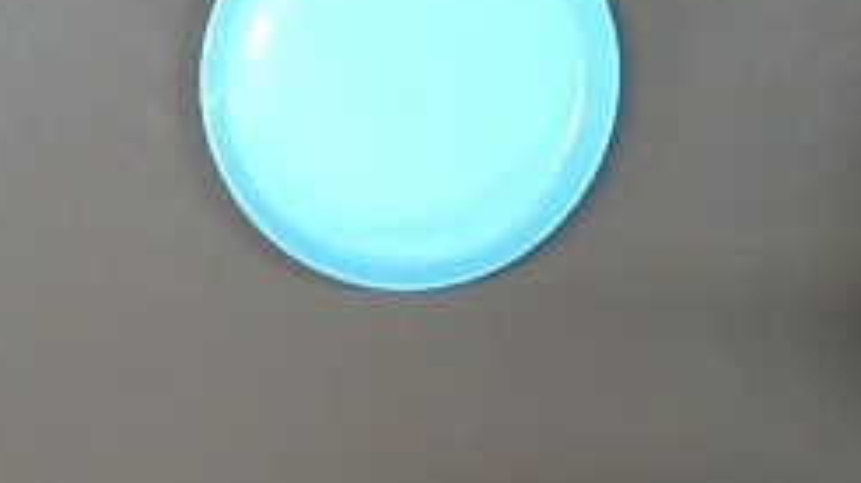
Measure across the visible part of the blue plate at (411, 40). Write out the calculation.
True span ≈ 18.6 cm
Edge pixels: (201, 78), (617, 78)
Apparent span = 617 - 201 = 416 px
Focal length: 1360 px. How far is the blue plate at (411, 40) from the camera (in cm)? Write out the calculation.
Depth = focal length * true span / apparent span = 1360 * 18.6 / 416 = 60.8 cm
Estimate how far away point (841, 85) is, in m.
0.61
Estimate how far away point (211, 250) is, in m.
0.64
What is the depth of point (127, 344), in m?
0.65
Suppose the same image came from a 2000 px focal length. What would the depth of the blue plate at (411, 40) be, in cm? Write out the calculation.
Depth = focal length * true span / apparent span = 2000 * 18.6 / 416 = 89.4 cm
